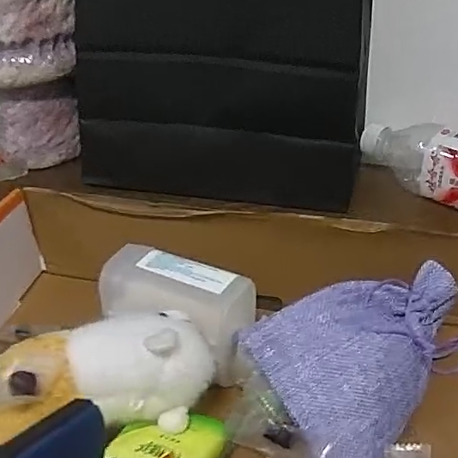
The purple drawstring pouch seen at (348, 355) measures 8.0 cm across.
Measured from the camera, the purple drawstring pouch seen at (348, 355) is 32.0 cm away.
